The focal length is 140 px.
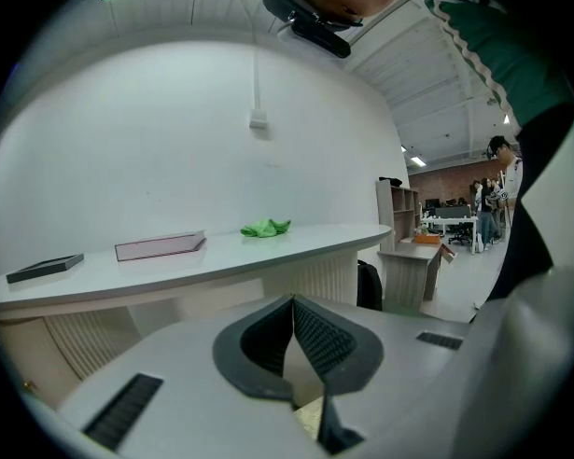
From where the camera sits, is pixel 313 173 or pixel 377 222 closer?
pixel 313 173

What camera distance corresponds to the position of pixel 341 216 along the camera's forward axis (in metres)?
0.848

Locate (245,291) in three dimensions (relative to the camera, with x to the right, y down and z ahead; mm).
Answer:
(-193, 286, 605)

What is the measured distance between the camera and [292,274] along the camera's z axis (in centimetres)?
27.3

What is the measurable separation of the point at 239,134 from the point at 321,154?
47.9 centimetres

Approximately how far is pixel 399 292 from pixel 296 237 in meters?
1.265

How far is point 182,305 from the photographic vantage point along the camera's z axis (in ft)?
1.611

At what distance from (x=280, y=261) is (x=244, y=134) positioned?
686 mm

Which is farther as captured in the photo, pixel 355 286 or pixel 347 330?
pixel 355 286

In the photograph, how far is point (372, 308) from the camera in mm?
653

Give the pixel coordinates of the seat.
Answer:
(310,420)

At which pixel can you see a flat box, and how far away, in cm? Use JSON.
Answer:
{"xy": [161, 245], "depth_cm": 19.6}

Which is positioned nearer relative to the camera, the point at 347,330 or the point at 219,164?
the point at 347,330

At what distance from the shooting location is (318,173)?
768 millimetres

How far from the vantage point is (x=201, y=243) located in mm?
320

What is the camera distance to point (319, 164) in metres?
0.771

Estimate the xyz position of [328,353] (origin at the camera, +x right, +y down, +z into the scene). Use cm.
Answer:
(2.4, 7.3, 6.6)

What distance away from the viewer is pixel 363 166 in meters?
0.953

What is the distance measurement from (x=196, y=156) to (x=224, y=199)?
0.231 meters

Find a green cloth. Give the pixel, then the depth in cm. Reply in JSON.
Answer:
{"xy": [266, 229], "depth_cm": 33.3}
